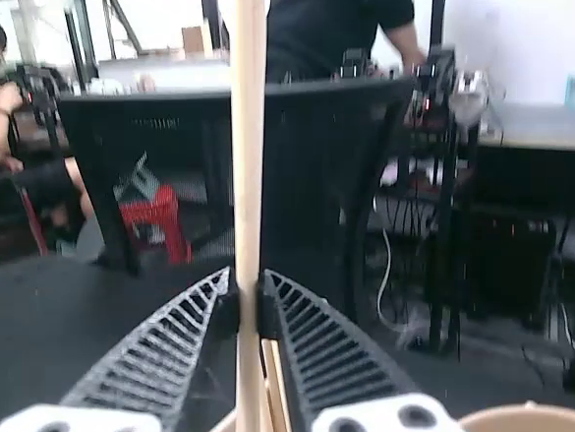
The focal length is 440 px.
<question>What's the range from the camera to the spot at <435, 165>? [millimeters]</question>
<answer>1119</answer>
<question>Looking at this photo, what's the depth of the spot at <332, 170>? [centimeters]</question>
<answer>59.4</answer>
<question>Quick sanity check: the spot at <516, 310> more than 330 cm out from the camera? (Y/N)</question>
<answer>N.</answer>
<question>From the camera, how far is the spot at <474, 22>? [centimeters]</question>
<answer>162.6</answer>
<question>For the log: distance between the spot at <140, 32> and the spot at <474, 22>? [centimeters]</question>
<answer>177.5</answer>
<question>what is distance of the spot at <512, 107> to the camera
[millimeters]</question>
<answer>1581</answer>
